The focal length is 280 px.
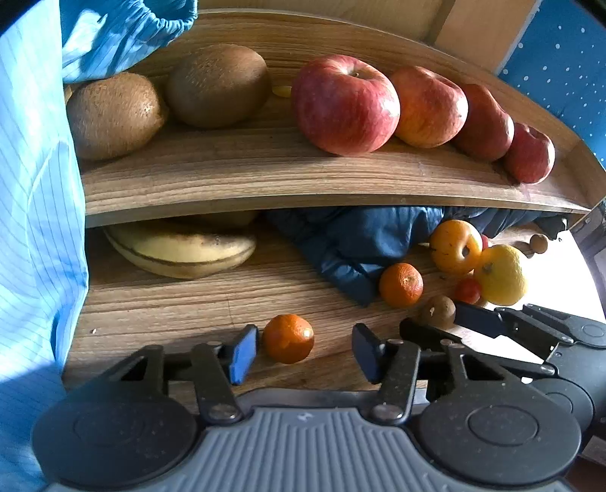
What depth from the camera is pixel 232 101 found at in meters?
0.13

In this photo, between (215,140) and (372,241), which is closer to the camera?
(215,140)

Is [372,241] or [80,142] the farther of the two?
[372,241]

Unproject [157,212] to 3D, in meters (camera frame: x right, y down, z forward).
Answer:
(-0.075, -0.025, 0.126)

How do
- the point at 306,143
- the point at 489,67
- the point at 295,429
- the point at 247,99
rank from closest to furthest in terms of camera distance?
1. the point at 295,429
2. the point at 247,99
3. the point at 306,143
4. the point at 489,67

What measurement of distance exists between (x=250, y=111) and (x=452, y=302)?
0.19 metres

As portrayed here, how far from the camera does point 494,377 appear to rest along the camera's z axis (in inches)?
2.77

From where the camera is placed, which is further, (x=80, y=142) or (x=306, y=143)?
(x=306, y=143)

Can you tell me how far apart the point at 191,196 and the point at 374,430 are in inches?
4.92

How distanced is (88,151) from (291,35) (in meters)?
0.14

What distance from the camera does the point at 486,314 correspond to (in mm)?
160

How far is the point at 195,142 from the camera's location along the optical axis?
142 millimetres

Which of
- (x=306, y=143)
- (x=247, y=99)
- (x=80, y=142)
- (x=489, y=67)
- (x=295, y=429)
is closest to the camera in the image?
(x=295, y=429)

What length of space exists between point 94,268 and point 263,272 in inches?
4.91

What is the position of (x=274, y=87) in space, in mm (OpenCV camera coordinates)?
(-22, -122, 166)

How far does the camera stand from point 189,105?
12.5 centimetres

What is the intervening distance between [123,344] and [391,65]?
27.4 centimetres

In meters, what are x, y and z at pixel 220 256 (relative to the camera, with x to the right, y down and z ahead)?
(-0.051, -0.004, 0.162)

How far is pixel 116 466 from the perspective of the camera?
35 millimetres

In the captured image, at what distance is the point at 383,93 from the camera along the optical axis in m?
0.12

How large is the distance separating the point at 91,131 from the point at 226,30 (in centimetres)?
10.2

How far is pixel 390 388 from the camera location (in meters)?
0.07

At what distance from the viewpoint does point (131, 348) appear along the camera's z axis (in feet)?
0.47
